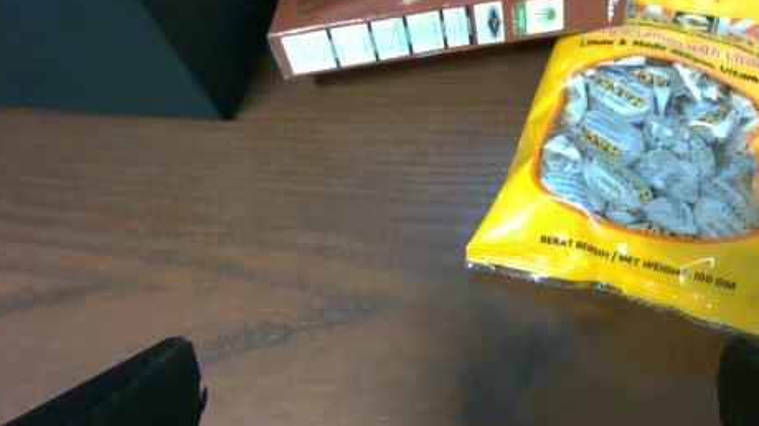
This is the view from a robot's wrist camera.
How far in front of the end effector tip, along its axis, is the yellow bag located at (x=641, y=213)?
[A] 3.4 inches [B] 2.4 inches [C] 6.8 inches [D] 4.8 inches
A

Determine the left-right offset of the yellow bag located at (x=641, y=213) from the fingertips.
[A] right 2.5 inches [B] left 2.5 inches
A

